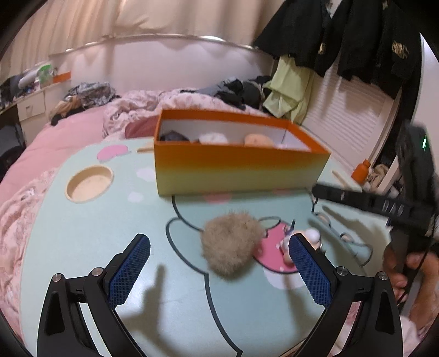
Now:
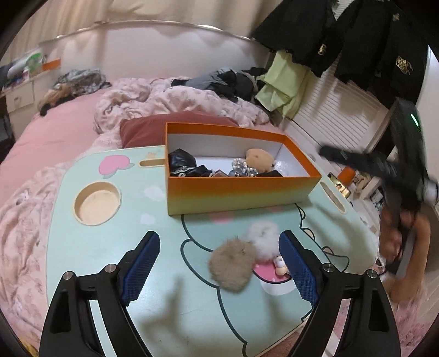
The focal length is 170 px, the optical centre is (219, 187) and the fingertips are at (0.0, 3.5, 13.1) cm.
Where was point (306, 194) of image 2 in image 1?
[315, 178]
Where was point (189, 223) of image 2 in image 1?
[180, 203]
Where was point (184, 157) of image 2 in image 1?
[178, 138]
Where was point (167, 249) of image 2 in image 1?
[151, 230]
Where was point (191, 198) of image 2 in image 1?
[180, 170]
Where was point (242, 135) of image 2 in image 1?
[242, 120]
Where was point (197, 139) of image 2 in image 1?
[194, 125]
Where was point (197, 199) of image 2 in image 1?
[188, 172]
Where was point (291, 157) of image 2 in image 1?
[296, 141]
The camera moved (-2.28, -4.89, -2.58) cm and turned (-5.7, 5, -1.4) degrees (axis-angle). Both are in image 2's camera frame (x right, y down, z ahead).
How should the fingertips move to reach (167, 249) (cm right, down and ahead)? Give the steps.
In image 1: (151, 230)
Lens distortion: too large to triangulate
Estimated depth ≈ 17.8 cm
Right of the camera ≈ -5.9 cm
Down from the camera ≈ 7.2 cm
Offset = (right, down, depth) - fingertips = (-5.9, 7.2, 17.8) - (0.0, 3.5, 13.1) = (-5.9, 3.7, 4.7) cm
Between the fingers? no
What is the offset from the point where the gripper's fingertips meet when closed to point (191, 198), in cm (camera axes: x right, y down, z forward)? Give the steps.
In image 1: (180, 170)
Lens distortion: small
Corrected for the turn = (180, 170) rotated by (5.7, -5, 1.4) degrees = (164, 151)
Shift in y = 151 - 198 = -47 px
Pixels from centre = 151 - 187 = -36 px
Depth = (focal length · move down - pixels from centre · move ahead) / shift = (170 · (-4.89) - (-36) · (-2.58)) / (-47) = (-831.3 - 92.88) / (-47) = -924.18 / (-47) = 19.7 cm
Right of the camera = (x - centre x) · depth / focal length = (191 - 219) · 19.7 / 170 = -3.2 cm
Down from the camera = (y - centre y) · depth / focal length = (198 - 187) · 19.7 / 170 = 1.3 cm
Offset = (right, down, depth) - fingertips = (-3.2, 1.3, 19.7) - (0.0, 3.5, 13.1) = (-3.2, -2.2, 6.6) cm
Between the fingers? no
